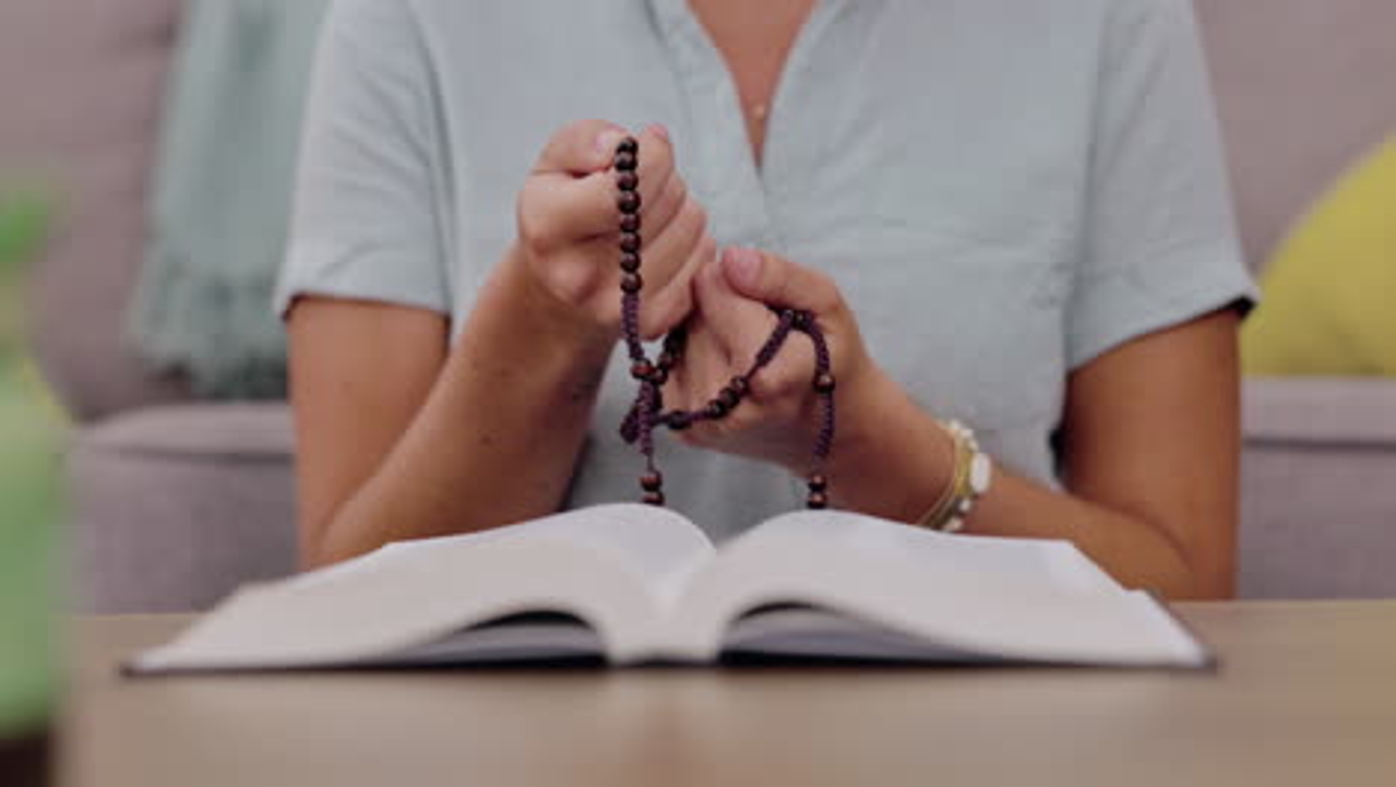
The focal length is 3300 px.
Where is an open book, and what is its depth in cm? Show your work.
Position in the image: (684, 603)
Edges: (129, 666), (1176, 621)
Apparent span = sqrt((1176 - 129)^2 + (666 - 621)^2) = 1048 px
True span ≈ 30.3 cm
Depth = focal length * true span / apparent span = 3300 * 30.3 / 1048 = 95.4 cm
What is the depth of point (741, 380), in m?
1.14
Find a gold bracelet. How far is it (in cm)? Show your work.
Position in the image: (961, 481)
Edges: (947, 532), (973, 433)
Apparent span = sqrt((973 - 947)^2 + (532 - 433)^2) = 102 px
True span ≈ 4.0 cm
Depth = focal length * true span / apparent span = 3300 * 4.0 / 102 = 129.4 cm
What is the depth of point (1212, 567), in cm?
141.1
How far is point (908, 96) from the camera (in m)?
1.42
